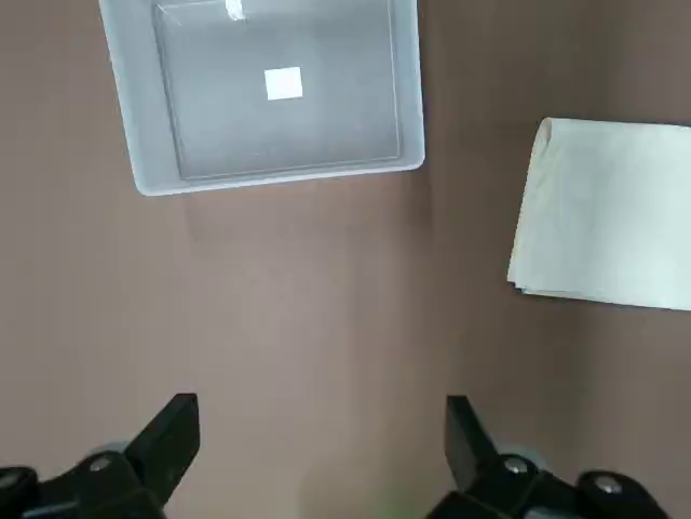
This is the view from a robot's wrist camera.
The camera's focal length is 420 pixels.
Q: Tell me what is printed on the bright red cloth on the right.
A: The cloth on the right is white rather than red, and no print is visible on it.
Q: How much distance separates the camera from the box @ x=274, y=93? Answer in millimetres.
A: Approximately 543 millimetres.
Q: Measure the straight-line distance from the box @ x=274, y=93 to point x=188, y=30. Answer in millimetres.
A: Approximately 132 millimetres.
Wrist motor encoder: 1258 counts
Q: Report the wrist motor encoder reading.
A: 1258 counts
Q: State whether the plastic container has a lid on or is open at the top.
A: The container is open at the top, with no lid on it.
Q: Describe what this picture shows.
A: A pale, translucent plastic container and a folded white cloth lie on a brownish surface, with two black gripper fingers reaching in from the bottom edge.
